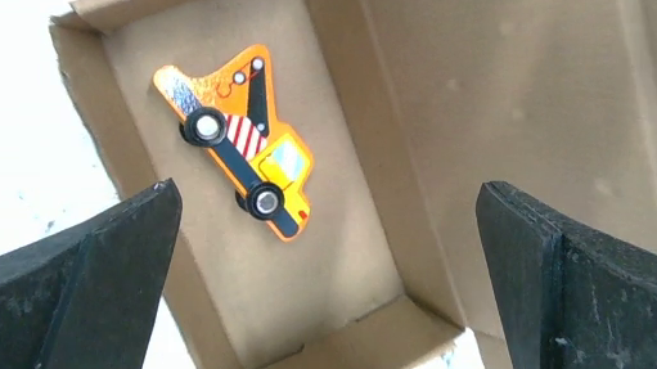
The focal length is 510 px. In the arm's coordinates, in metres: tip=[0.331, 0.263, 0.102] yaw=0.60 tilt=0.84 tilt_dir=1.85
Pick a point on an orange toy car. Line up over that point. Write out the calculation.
Orange toy car: pixel (226, 112)
Where the gripper would land: (277, 156)
Offset right in the picture: about -0.021 m
Offset up in the picture: about 0.019 m
Picture right, in the arm's axes = (cos(yaw), sin(yaw)) = (cos(0.60), sin(0.60)) = (0.825, 0.565)
Picture up, in the arm's axes = (-sin(yaw), cos(yaw)) = (-0.565, 0.825)
Move = offset right * picture right + offset up * picture up = -0.021 * (0.825, 0.565) + 0.019 * (-0.565, 0.825) = (-0.028, 0.004) m
Target = tip + move = (0.331, 0.263) + (-0.028, 0.004) = (0.303, 0.267) m
Length of the move = sqrt((-0.028)^2 + 0.004^2) = 0.028 m
Already lined up (within 0.02 m)? 0.028 >= 0.02, so no
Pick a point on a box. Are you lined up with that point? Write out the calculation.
Box: pixel (530, 17)
Where the gripper would land: (277, 156)
Offset right in the picture: about 0.057 m
Offset up in the picture: about 0.050 m
Picture right, in the arm's axes = (cos(yaw), sin(yaw)) = (cos(0.60), sin(0.60)) = (0.825, 0.565)
Picture up, in the arm's axes = (-sin(yaw), cos(yaw)) = (-0.565, 0.825)
Move = offset right * picture right + offset up * picture up = 0.057 * (0.825, 0.565) + 0.050 * (-0.565, 0.825) = (0.019, 0.073) m
Target = tip + move = (0.331, 0.263) + (0.019, 0.073) = (0.350, 0.336) m
Length of the move = sqrt(0.019^2 + 0.073^2) = 0.075 m
Lined up (within 0.02 m)? 0.075 >= 0.02, so no
